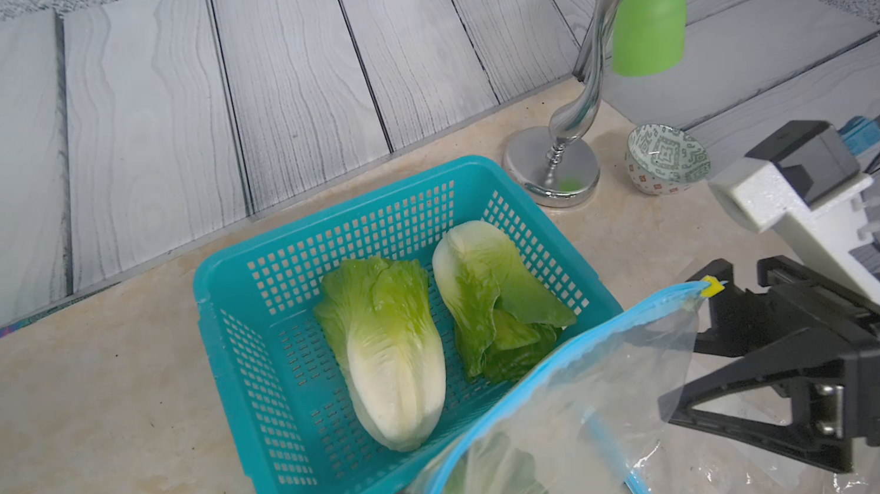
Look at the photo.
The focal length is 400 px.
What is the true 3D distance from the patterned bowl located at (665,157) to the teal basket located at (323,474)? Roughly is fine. Close to 0.60 meters.
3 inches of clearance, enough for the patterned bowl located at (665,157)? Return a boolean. false
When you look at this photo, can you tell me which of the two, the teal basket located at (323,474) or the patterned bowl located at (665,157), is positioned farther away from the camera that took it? Looks like the patterned bowl.
